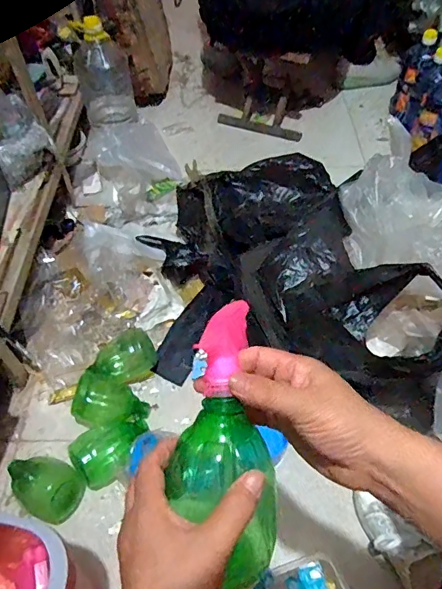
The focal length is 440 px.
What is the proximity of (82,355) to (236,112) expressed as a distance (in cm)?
95.1

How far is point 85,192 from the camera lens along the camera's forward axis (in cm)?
124.0

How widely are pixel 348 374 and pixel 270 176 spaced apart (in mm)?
731

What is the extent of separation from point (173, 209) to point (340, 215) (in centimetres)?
58.8

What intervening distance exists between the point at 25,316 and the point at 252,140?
880 mm

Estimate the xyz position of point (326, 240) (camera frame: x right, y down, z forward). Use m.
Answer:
(0.154, -0.079, 0.647)

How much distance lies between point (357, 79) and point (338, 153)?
0.436 metres

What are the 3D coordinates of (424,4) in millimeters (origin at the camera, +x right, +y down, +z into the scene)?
(604, -861, 1316)

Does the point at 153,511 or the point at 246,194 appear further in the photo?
the point at 246,194

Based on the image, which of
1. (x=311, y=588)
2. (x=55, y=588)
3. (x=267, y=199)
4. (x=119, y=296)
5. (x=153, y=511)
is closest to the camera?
(x=153, y=511)

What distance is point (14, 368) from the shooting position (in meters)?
0.862

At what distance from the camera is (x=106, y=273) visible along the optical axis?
942 millimetres

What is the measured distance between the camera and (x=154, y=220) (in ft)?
3.788

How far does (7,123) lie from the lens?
97.7cm

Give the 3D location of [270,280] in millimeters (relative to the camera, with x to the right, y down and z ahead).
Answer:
(74, -20, 653)

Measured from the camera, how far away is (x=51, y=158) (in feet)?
3.447

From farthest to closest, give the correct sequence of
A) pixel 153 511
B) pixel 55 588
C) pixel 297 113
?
pixel 297 113, pixel 55 588, pixel 153 511

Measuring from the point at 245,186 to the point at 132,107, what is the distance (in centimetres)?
51.0

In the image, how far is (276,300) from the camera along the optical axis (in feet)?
2.135

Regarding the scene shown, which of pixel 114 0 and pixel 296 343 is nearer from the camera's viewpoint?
pixel 296 343

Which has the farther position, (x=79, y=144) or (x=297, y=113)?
(x=297, y=113)

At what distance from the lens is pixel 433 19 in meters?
1.318

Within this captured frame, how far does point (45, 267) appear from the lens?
3.267 feet
